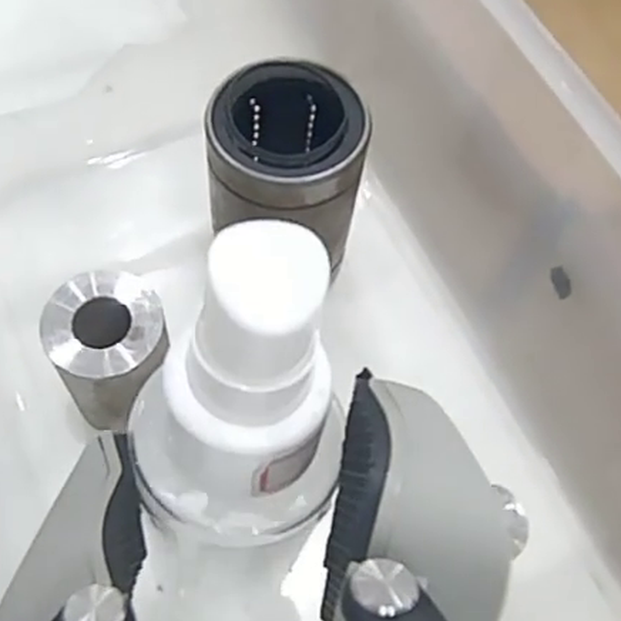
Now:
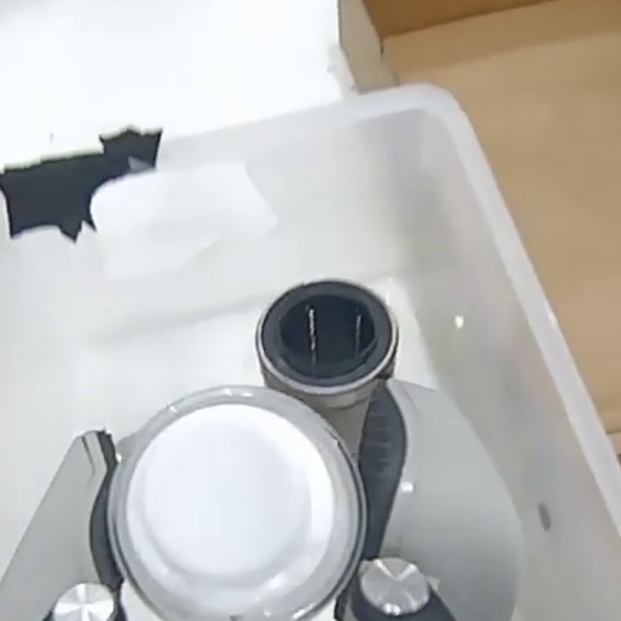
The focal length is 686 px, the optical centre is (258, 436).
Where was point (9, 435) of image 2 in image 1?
out of view
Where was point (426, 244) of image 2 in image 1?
[353, 38]
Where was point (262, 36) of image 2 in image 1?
out of view
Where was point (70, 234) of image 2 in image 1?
out of view
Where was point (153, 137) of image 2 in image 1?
out of view
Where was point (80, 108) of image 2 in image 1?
out of view
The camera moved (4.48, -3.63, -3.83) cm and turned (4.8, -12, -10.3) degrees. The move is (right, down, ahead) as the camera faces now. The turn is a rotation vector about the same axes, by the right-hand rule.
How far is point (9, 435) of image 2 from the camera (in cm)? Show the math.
Same point in image 1: out of view, so can't triangulate
Depth by eye ~ 25.9 cm
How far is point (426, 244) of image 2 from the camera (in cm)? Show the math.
Same point in image 1: (353, 38)
Lens distortion: too large to triangulate
Depth by eye ~ 29.9 cm
